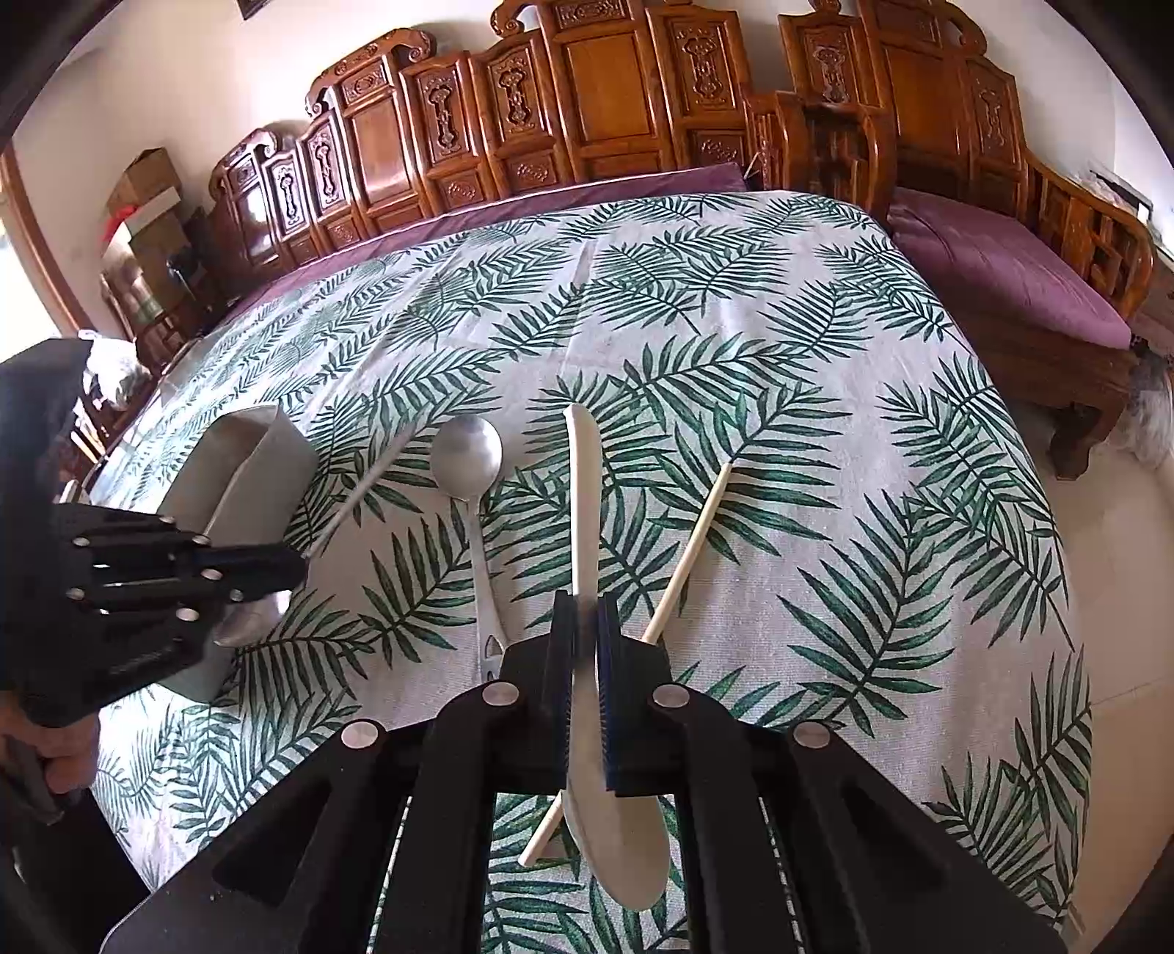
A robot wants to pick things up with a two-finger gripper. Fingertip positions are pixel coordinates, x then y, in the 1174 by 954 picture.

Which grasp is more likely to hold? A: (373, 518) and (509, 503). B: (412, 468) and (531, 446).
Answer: B

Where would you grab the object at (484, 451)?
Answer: [[420, 487], [514, 427]]

